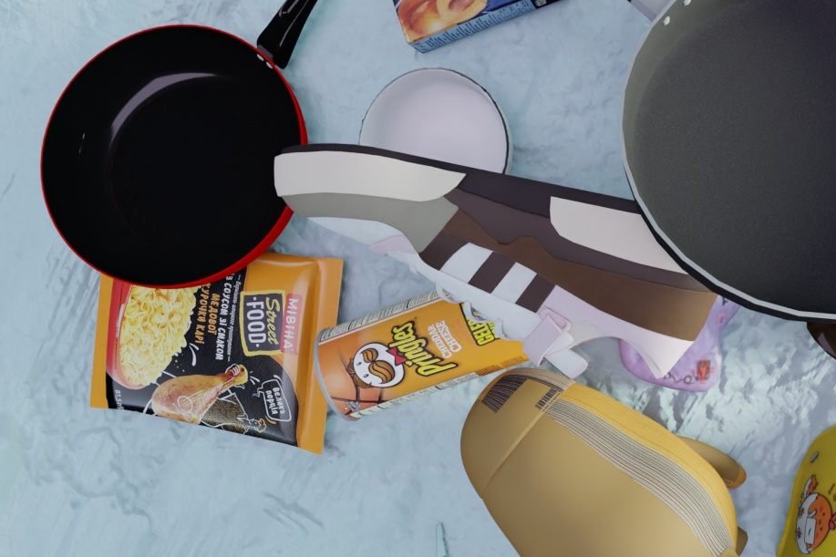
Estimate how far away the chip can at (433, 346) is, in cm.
62.1
